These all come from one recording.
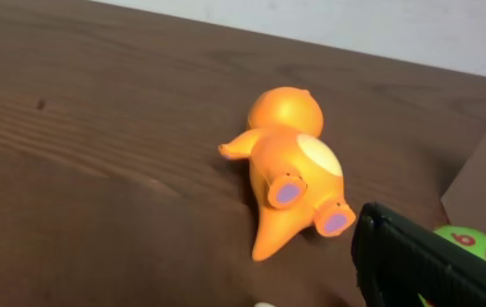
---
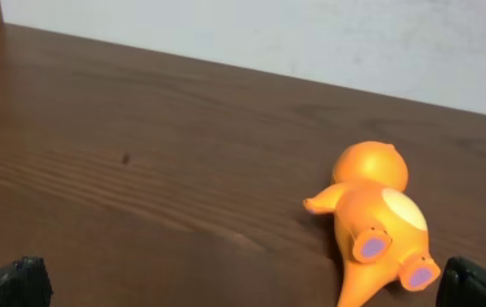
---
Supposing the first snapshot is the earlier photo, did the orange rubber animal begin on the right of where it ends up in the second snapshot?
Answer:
no
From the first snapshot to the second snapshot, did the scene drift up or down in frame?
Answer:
down
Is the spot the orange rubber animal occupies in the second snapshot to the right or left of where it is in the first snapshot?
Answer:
right
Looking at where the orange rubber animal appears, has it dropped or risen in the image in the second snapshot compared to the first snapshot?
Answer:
dropped
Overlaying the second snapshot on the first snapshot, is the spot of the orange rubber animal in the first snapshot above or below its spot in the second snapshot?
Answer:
above
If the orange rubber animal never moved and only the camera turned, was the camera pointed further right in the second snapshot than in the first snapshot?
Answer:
no
